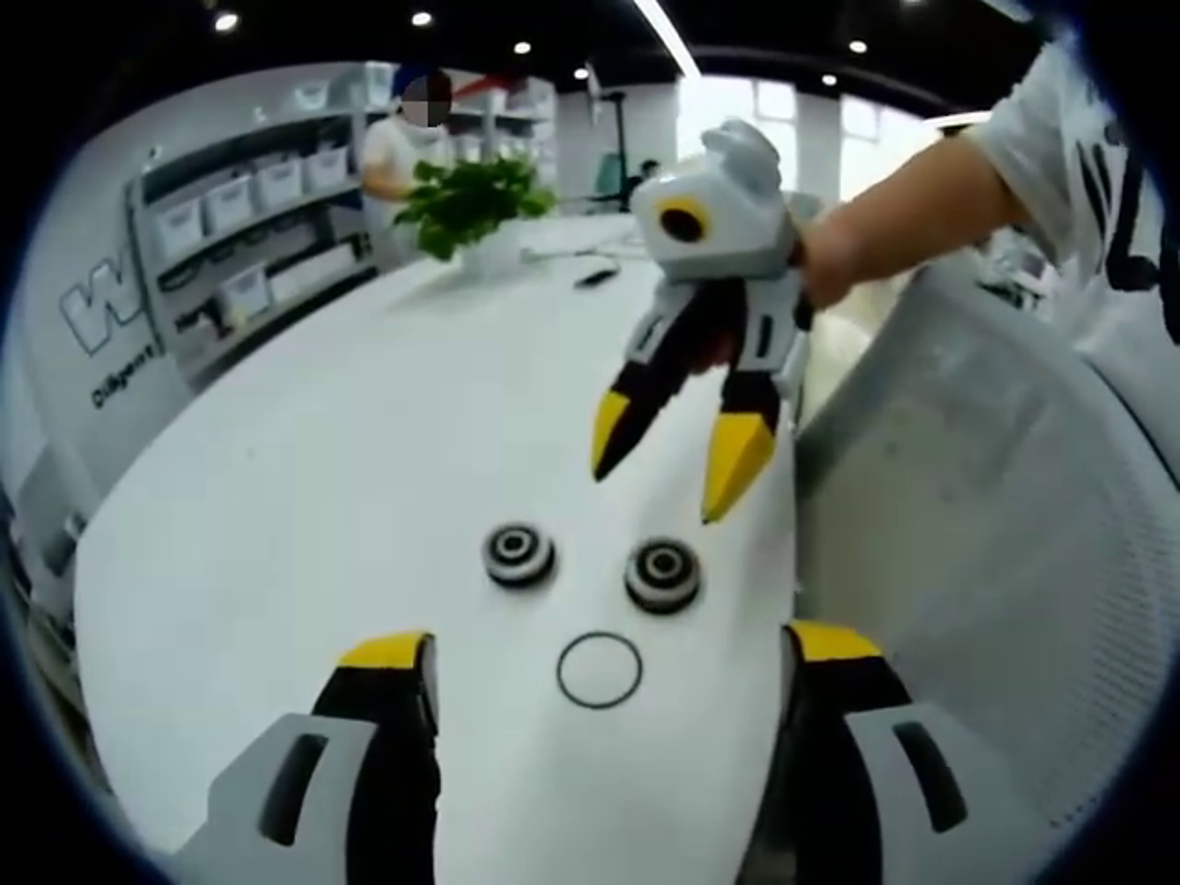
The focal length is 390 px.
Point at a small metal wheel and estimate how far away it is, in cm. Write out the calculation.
Location: (660, 576)
Endpoints: (625, 577), (699, 577)
Size in pixels = 699 − 625 = 74 px
Actual size ≈ 4.0 cm
Depth = focal length × actual size / size in pixels = 390 × 4.0 / 74 = 21.1 cm
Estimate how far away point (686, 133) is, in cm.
359.6
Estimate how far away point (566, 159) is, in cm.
395.4
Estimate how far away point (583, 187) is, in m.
4.148
